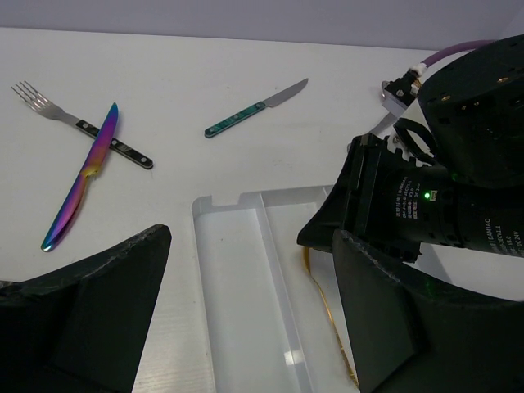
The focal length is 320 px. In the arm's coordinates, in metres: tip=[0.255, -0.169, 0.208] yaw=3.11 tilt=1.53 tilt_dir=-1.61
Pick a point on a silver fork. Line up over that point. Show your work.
Silver fork: pixel (35, 100)
Spot straight below the gripper: (213, 338)
Error right in the image ≈ -0.266 m
Error up in the image ≈ 0.280 m
Image right, in the arm's axes = (cos(yaw), sin(yaw)) = (cos(3.11), sin(3.11)) = (-1.000, 0.032)
Image up, in the arm's axes = (-sin(yaw), cos(yaw)) = (-0.032, -1.000)
Move = error right * image right + error up * image up = -0.266 * (-1.000, 0.032) + 0.280 * (-0.032, -1.000) = (0.257, -0.289) m
New position = tip + move = (0.255, -0.169) + (0.257, -0.289) = (0.512, -0.458) m
Distance to move = sqrt(0.257^2 + (-0.289)^2) = 0.387 m
Lined up before the move (within 0.02 m)? 0.387 >= 0.02, so no
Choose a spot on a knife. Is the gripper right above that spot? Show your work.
Knife: pixel (275, 100)
Spot straight below the gripper: (213, 338)
Error right in the image ≈ 0.062 m
Error up in the image ≈ 0.363 m
Image right, in the arm's axes = (cos(yaw), sin(yaw)) = (cos(3.11), sin(3.11)) = (-1.000, 0.032)
Image up, in the arm's axes = (-sin(yaw), cos(yaw)) = (-0.032, -1.000)
Move = error right * image right + error up * image up = 0.062 * (-1.000, 0.032) + 0.363 * (-0.032, -1.000) = (-0.074, -0.361) m
New position = tip + move = (0.255, -0.169) + (-0.074, -0.361) = (0.181, -0.530) m
Distance to move = sqrt((-0.074)^2 + (-0.361)^2) = 0.369 m
Lined up (within 0.02 m)? 0.369 >= 0.02, so no
